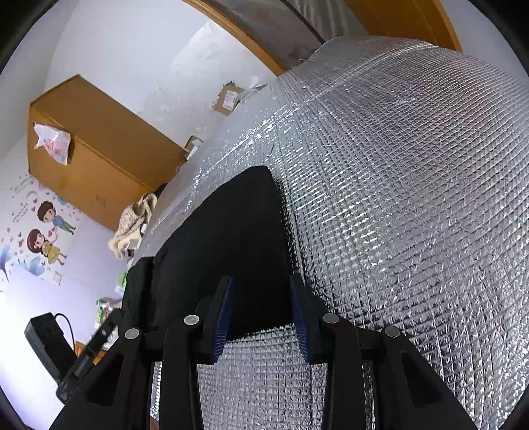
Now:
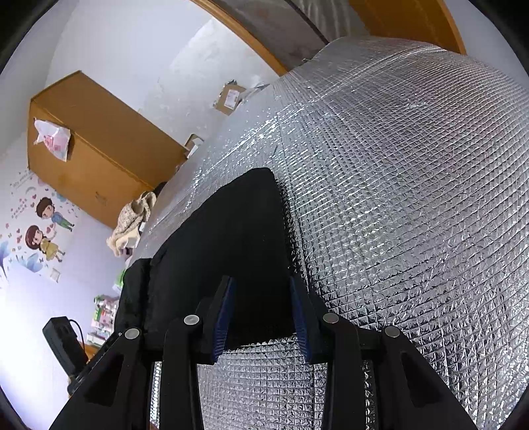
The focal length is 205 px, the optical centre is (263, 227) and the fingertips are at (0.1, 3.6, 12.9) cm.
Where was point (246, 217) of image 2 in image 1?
[245, 212]
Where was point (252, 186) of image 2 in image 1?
[250, 184]
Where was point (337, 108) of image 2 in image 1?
[330, 107]
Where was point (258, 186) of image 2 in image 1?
[256, 183]
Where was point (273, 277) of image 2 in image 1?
[271, 273]
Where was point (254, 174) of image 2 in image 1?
[252, 172]
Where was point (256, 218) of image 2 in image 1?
[254, 212]
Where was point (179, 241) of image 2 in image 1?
[180, 240]
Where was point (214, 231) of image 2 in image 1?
[215, 227]
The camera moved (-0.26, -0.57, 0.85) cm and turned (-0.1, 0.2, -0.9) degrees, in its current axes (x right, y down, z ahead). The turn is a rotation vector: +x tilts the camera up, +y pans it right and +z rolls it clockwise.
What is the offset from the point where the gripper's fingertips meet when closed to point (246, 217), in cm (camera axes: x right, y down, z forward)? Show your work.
Same point in image 1: (245, 212)
Lens distortion: small
Corrected for the turn = (245, 212) rotated by (0.1, -0.2, 0.9) degrees = (245, 211)
Parallax in y = 211 − 217 = -6 px, too small to triangulate
Depth by eye ≈ 17.5 cm
Right of the camera = (x − centre x) × depth / focal length = (246 − 263) × 17.5 / 205 = -1.5 cm
Down from the camera = (y − centre y) × depth / focal length = (217 − 227) × 17.5 / 205 = -0.9 cm
From the fingertips = (right, down, depth) − fingertips = (-1.5, -0.9, 17.5) − (0.1, 3.6, 12.9) = (-1.6, -4.5, 4.6) cm
If I closed now, would that point be between the fingertips? no
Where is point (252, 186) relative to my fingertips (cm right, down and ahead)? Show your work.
Same point in image 1: (250, 184)
Lens distortion: small
Corrected for the turn = (250, 184) rotated by (0.1, -0.2, 0.9) degrees = (250, 183)
Parallax in y = 183 − 186 = -3 px, too small to triangulate
Depth by eye ≈ 19.3 cm
Right of the camera = (x − centre x) × depth / focal length = (252 − 263) × 19.3 / 205 = -1.0 cm
Down from the camera = (y − centre y) × depth / focal length = (186 − 227) × 19.3 / 205 = -3.9 cm
From the fingertips = (right, down, depth) − fingertips = (-1.0, -3.9, 19.3) − (0.1, 3.6, 12.9) = (-1.1, -7.5, 6.4) cm
If I closed now, would that point be between the fingertips? no
